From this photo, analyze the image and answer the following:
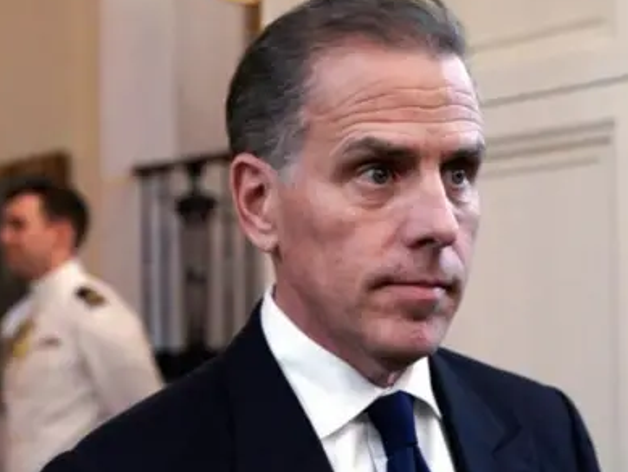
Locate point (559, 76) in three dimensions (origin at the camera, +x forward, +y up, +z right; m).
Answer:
(2.27, 0.23, 0.36)

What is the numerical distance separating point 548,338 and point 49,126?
167 inches

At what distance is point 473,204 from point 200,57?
14.2 feet

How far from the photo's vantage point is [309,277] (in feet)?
4.19

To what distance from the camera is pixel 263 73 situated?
1305 mm

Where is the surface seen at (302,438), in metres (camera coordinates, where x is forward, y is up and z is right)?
(1.31, -0.17, -0.01)

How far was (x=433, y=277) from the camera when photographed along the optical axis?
48.4 inches

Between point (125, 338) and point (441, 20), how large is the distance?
2.65 meters

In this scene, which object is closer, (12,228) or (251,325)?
(251,325)

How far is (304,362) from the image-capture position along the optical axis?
1341 mm

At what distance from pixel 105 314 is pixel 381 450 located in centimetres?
266

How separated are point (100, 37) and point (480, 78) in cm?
374

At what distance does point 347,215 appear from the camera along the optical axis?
124 cm

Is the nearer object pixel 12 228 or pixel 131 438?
pixel 131 438

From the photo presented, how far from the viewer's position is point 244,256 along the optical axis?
16.9 feet

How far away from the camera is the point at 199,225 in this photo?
530cm

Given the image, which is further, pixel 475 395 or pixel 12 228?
pixel 12 228

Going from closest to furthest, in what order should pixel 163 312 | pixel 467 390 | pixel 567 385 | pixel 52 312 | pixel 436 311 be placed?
pixel 436 311, pixel 467 390, pixel 567 385, pixel 52 312, pixel 163 312

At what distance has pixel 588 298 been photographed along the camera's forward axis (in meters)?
2.23

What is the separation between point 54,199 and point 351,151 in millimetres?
2926

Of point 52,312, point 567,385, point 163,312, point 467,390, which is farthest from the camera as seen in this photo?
point 163,312

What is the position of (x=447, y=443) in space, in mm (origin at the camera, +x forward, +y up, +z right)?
(1393, -187, 120)

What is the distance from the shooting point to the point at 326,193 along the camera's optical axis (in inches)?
49.2
